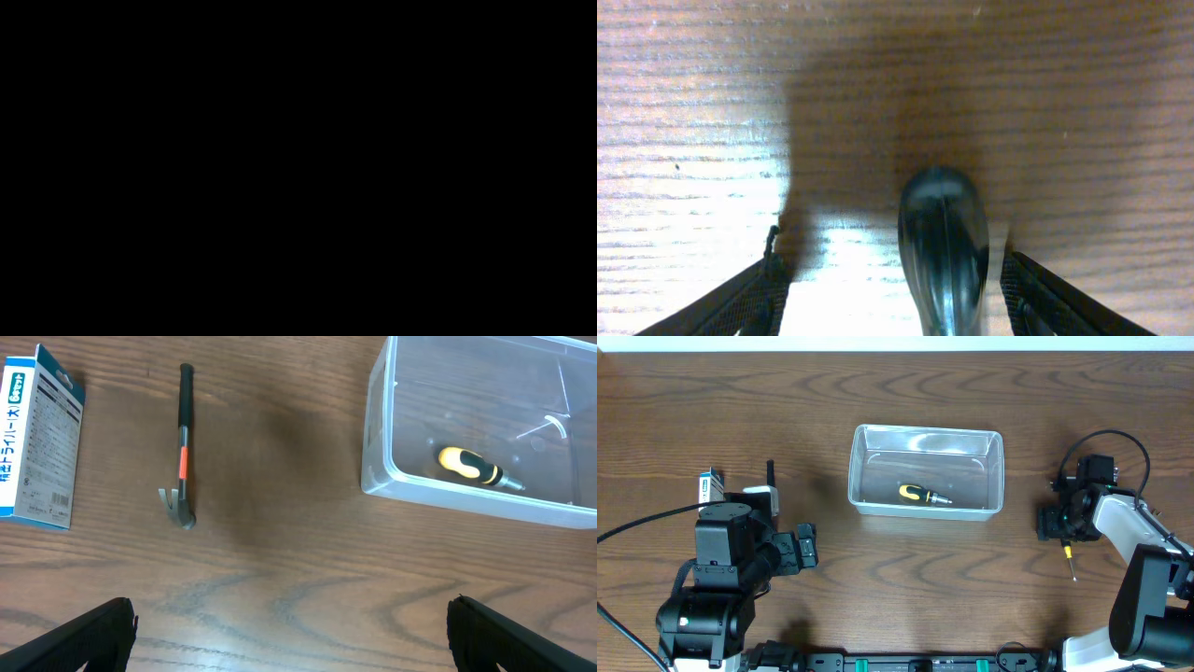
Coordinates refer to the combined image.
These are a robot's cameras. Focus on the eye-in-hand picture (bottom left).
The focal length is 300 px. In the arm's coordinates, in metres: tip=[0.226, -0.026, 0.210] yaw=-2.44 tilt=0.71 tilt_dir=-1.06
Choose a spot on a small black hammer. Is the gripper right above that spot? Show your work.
Small black hammer: at (183, 447)
Where the gripper would land: (263, 588)
Error right in the image ≈ -0.088 m
Error up in the image ≈ 0.137 m
Image right, in the arm's axes = (cos(yaw), sin(yaw)) = (cos(-2.44), sin(-2.44)) = (-0.764, -0.645)
Image up, in the arm's axes = (-sin(yaw), cos(yaw)) = (0.645, -0.764)
Move = error right × image right + error up × image up = -0.088 × (-0.764, -0.645) + 0.137 × (0.645, -0.764) = (0.156, -0.048) m
Target = tip + move = (0.226, -0.026) + (0.156, -0.048) = (0.382, -0.074) m
Distance to move = √(0.156² + (-0.048)²) = 0.163 m
Lined up (within 0.02 m)? 0.163 ≥ 0.02, so no
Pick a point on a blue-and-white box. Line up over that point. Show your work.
Blue-and-white box: at (37, 434)
Where the gripper would land: (263, 588)
Error right in the image ≈ -0.194 m
Error up in the image ≈ 0.122 m
Image right, in the arm's axes = (cos(yaw), sin(yaw)) = (cos(-2.44), sin(-2.44)) = (-0.764, -0.645)
Image up, in the arm's axes = (-sin(yaw), cos(yaw)) = (0.645, -0.764)
Move = error right × image right + error up × image up = -0.194 × (-0.764, -0.645) + 0.122 × (0.645, -0.764) = (0.227, 0.032) m
Target = tip + move = (0.226, -0.026) + (0.227, 0.032) = (0.453, 0.006) m
Distance to move = √(0.227² + 0.032²) = 0.229 m
Lined up already (within 0.02 m)? 0.229 ≥ 0.02, so no
